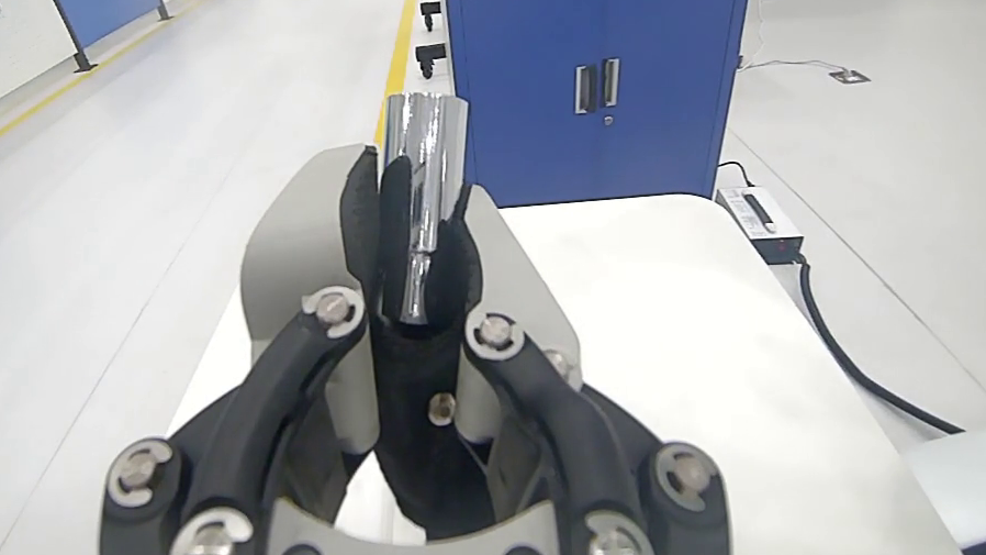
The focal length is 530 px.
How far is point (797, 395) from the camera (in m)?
0.420
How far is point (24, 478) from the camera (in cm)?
114.3
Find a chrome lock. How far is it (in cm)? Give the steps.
Position in the image: (430, 137)
Endpoints: (414, 322), (428, 92)
Size in pixels = √((428 − 414)² + (322 − 92)²) = 230 px
True size ≈ 5.0 cm
Depth = focal length × true size ÷ size in pixels = 530 × 5.0 ÷ 230 = 11.5 cm
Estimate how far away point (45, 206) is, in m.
2.219
